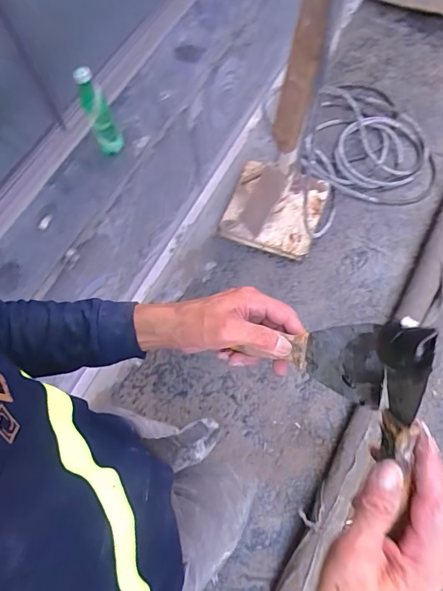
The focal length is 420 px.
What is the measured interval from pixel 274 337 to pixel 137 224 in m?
1.179

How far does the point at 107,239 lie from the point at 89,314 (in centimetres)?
93.9

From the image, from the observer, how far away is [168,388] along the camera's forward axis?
1.534 m

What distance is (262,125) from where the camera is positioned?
1.953 meters

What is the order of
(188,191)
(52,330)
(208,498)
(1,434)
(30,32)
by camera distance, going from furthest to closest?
(188,191) > (30,32) > (208,498) > (52,330) > (1,434)

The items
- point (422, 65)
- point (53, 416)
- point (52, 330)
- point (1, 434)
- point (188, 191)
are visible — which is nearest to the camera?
point (1, 434)

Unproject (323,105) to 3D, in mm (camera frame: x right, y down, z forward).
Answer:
(475, -888, 1965)

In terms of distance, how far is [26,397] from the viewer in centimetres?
31.6

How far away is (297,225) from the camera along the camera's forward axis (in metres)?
1.702

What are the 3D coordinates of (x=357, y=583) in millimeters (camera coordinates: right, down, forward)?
(86, 181, 265)

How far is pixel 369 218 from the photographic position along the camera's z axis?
1.770 metres

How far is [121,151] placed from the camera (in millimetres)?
1201

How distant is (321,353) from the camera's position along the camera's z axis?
0.403 metres

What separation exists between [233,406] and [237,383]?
82mm

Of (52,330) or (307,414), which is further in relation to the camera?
(307,414)

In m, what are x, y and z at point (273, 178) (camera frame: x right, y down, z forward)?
(0.193, -0.436, 1.560)

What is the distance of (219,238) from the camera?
5.669ft

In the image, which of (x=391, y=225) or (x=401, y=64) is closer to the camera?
(x=391, y=225)

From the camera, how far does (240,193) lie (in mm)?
1774

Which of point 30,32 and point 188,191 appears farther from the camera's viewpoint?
point 188,191

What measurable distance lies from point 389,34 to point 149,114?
1617 millimetres

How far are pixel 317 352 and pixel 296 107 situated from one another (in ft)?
2.937

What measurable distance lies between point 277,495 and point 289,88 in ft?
4.001
